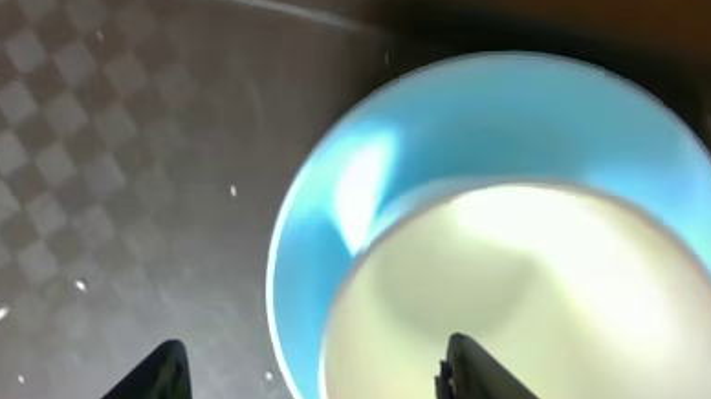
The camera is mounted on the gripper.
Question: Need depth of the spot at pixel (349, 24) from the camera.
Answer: about 19.2 cm

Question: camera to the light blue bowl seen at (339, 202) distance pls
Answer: about 15.2 cm

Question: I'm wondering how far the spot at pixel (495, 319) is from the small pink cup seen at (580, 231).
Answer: not visible

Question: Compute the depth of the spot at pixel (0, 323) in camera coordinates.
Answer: about 20.2 cm

